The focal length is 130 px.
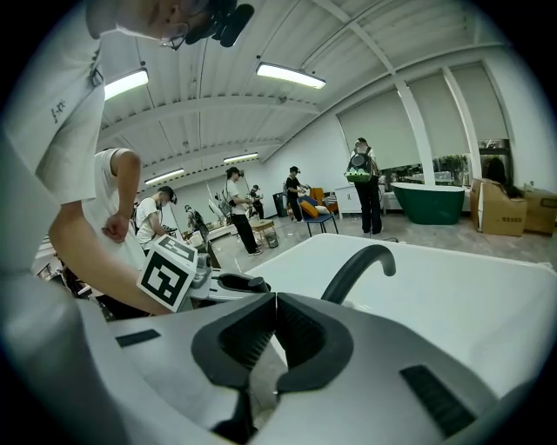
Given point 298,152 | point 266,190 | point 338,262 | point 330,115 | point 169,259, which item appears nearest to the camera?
point 169,259

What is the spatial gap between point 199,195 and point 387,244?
505.1 centimetres

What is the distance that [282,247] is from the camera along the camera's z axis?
8.289 feet

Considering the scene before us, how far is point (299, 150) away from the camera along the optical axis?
3691 millimetres

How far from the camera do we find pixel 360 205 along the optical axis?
2.454 meters

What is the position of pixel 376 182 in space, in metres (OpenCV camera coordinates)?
(1.410, -0.624, 1.594)

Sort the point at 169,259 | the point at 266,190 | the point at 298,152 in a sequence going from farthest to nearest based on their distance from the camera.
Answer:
the point at 266,190 > the point at 298,152 > the point at 169,259

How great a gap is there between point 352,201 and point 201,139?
12.075 ft

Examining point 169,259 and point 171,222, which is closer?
point 169,259

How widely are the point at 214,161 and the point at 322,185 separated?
349.7 centimetres

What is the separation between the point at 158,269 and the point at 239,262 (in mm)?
2427

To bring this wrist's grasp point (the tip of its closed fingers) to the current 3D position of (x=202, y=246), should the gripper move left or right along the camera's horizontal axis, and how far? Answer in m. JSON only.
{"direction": "left", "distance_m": 0.603}

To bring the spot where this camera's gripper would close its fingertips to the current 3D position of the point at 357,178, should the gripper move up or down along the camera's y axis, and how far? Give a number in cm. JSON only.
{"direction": "up", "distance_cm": 64.7}

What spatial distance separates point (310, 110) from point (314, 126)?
761 millimetres

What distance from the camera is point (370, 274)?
67.5 cm

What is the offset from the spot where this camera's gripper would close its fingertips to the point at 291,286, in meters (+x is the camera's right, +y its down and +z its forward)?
(0.086, 0.330, 0.682)

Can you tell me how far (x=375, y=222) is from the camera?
5.672 ft

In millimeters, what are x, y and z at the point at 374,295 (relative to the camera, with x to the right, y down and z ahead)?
(589, 425, 647)

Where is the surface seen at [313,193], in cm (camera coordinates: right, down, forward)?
(90.6, -84.6, 328.1)

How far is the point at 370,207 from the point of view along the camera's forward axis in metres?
1.803

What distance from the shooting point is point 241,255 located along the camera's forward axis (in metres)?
2.663

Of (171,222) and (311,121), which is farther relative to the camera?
(171,222)

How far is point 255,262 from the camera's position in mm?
2214

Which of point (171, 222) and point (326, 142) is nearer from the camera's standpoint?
point (326, 142)

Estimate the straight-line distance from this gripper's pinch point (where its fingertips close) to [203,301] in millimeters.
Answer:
113

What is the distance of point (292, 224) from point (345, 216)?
1451mm

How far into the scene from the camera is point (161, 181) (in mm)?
3402
